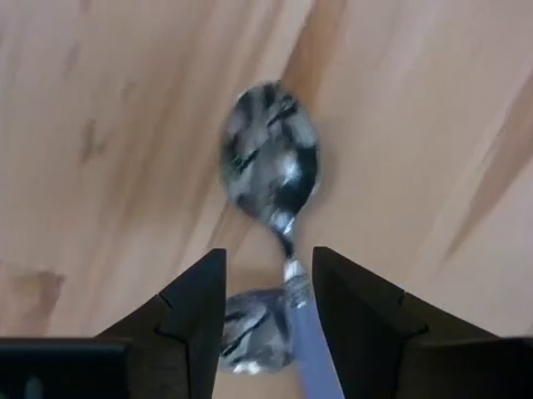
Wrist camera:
> how much sideways and how much vertical for the gripper to target the spoon @ [269, 140]
(in mm)
I'd say 1mm to the left and 34mm up.
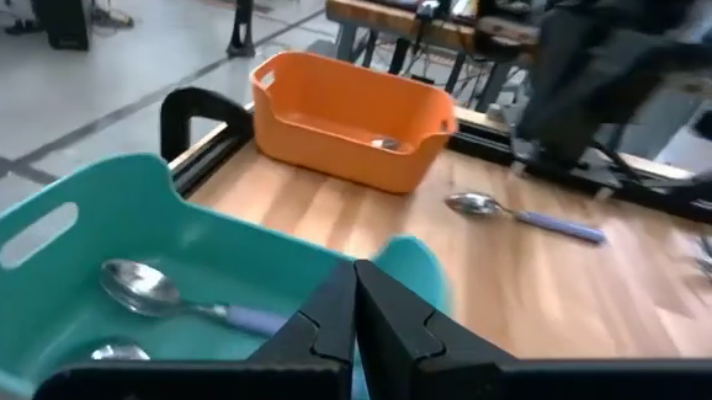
> how much sideways and how much vertical for the gripper to target the teal bin @ [15, 310]
(in mm)
I'd say 156mm to the left and 54mm down.
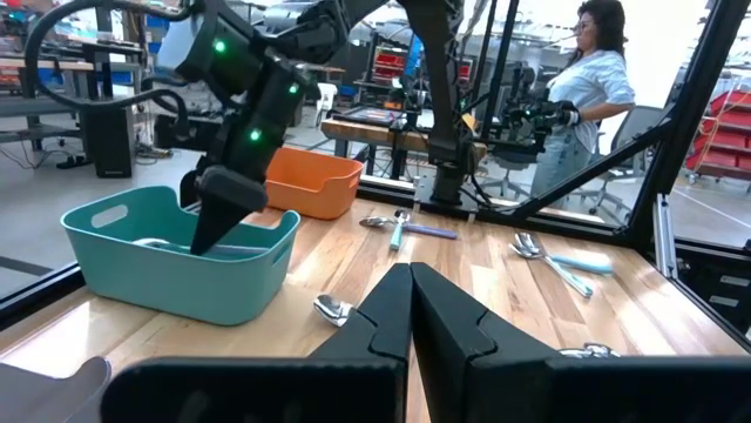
> how much sideways and how much vertical for the gripper to target the teal bin @ [217, 289]
(in mm)
I'd say 156mm to the left and 125mm down.
